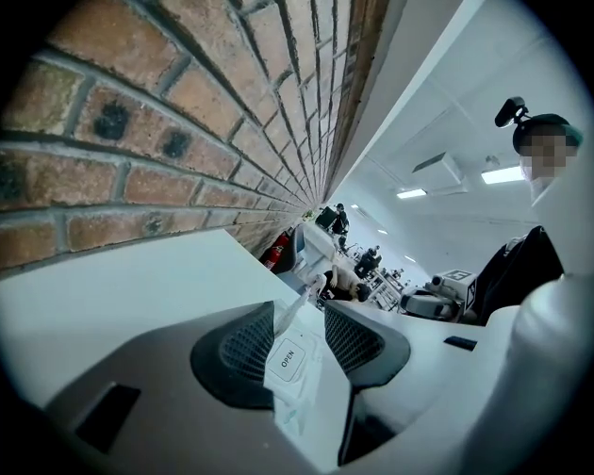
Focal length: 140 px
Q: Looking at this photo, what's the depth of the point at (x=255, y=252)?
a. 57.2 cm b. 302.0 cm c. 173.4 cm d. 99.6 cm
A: d
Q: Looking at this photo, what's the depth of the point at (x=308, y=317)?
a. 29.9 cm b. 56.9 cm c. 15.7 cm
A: a
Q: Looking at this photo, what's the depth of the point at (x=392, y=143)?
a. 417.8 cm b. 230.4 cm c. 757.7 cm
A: b
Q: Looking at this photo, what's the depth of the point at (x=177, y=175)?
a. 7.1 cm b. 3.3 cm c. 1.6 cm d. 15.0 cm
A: d
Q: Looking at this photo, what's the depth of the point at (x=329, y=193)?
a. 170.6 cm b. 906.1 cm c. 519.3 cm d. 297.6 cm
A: d
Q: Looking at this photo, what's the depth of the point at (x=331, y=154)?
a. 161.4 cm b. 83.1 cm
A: b
